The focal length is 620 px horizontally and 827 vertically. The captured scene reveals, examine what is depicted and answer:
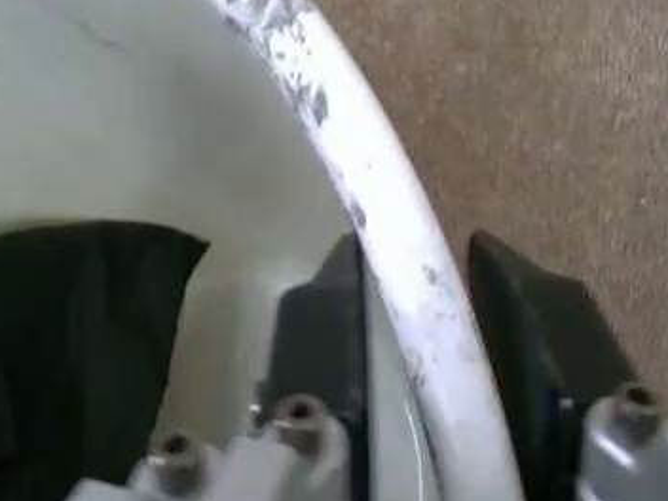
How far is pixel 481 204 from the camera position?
1.122 ft

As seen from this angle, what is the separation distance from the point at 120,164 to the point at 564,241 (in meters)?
0.234

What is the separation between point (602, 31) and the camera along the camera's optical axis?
340 mm

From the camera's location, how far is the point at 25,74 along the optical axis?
0.527 feet

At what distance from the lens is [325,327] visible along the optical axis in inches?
3.82

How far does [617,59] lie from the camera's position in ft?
1.099

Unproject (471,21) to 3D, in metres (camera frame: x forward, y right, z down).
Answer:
(0.362, 0.081, -0.100)

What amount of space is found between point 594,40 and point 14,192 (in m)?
0.295

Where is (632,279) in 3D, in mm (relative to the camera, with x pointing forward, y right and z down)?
(317, 156, 12)

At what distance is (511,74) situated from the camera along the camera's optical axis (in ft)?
1.150

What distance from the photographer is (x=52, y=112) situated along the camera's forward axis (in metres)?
0.173

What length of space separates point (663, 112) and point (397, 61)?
14.8cm

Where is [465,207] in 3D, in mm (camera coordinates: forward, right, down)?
(344, 74, -18)

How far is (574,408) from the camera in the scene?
8.3 cm

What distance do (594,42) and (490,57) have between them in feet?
0.186

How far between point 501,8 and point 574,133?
0.231 ft

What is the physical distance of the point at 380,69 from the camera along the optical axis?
37.2 cm
